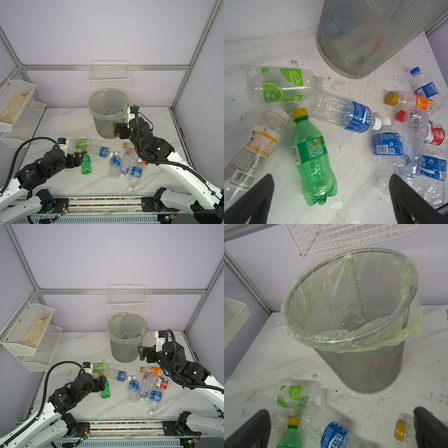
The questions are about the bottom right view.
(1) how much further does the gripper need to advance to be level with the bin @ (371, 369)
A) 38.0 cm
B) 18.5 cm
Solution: B
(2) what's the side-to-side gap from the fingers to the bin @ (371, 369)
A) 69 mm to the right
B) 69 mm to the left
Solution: A
